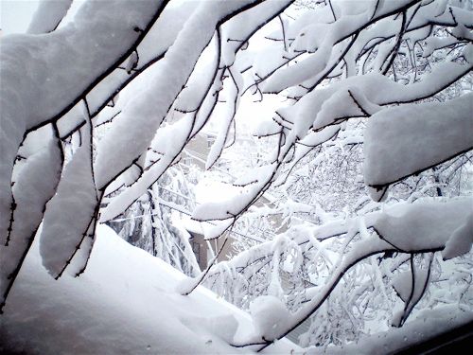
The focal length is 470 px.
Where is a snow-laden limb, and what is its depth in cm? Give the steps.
Location: (70, 210)
Opposite edges: (53, 276), (89, 123)
Apparent size = √((89 - 53)² + (276 - 123)²) = 157 px
Real size ≈ 33.5 cm
Distance from the camera = focal length · real size / apparent size = 470 · 33.5 / 157 = 100.3 cm
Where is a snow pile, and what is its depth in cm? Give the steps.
Location: (269, 316)
Opposite edges: (263, 296), (275, 338)
Apparent size = √((275 - 263)² + (338 - 296)²) = 44 px
Real size ≈ 12.9 cm
Distance from the camera = focal length · real size / apparent size = 470 · 12.9 / 44 = 137.8 cm
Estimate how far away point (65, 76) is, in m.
0.924
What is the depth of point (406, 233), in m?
1.355
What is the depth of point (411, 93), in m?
1.431
